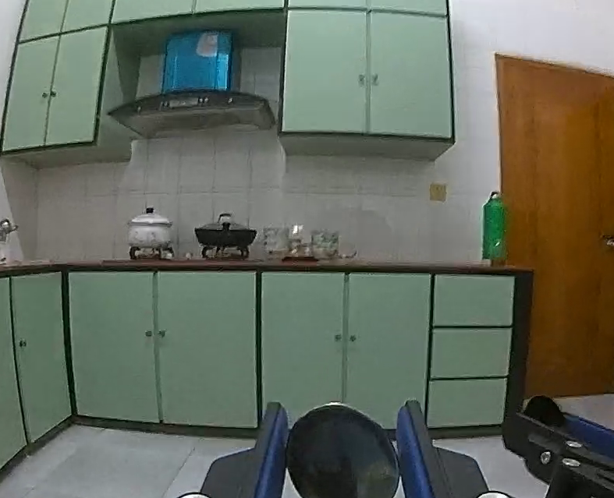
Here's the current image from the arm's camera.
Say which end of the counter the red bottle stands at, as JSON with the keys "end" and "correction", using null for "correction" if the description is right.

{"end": "right", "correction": "The bottle is green, not red."}

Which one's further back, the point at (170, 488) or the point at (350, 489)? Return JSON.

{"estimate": "point at (170, 488)"}

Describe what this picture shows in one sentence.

A kitchen with pale green cabinets, two pots on a stove under a range hood, glassware and a bottle on the counter, and a brown door on the right, seen from behind a robot gripper.

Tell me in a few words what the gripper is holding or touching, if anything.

Unclear; a dark round shape sits between the fingers

